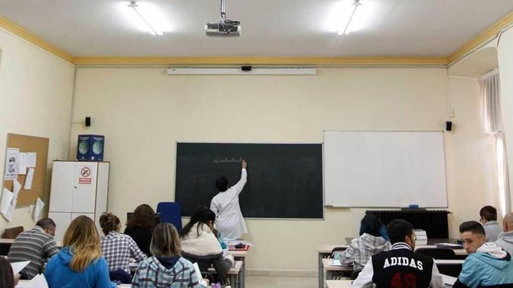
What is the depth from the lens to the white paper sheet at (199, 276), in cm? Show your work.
Edge pixels: (197, 262), (203, 287)
True size parallel to the image plane ≈ 19.1 cm
Size in the image = √((203 - 197)² + (287 - 262)²) = 26 px
Focal length ≈ 350 px
Distance = focal length · true size / size in the image = 350 · 19.1 / 26 = 257.1 cm
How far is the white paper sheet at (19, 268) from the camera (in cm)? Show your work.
Edge pixels: (10, 264), (30, 261)
True size parallel to the image plane ≈ 16.1 cm
Size in the image = √((30 - 10)² + (264 - 261)²) = 20 px
Distance = focal length · true size / size in the image = 350 · 16.1 / 20 = 281.8 cm
